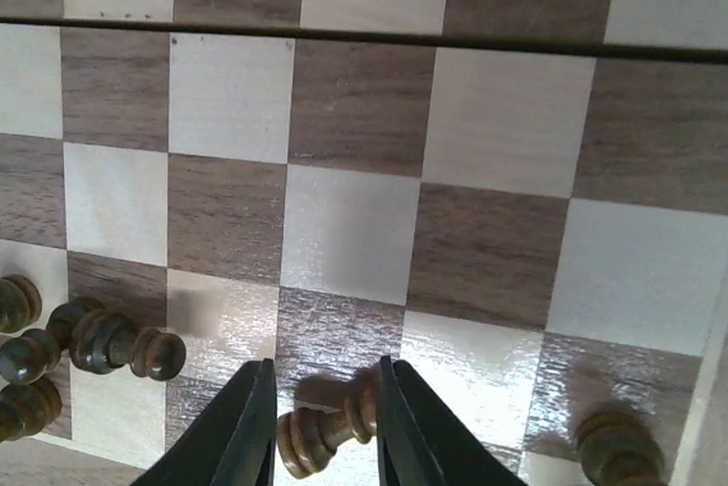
What is the distance that the fingertips are from the dark pawn at (8, 303)?
1. 17.4 centimetres
2. 5.0 centimetres
3. 2.7 centimetres
4. 9.3 centimetres
4.

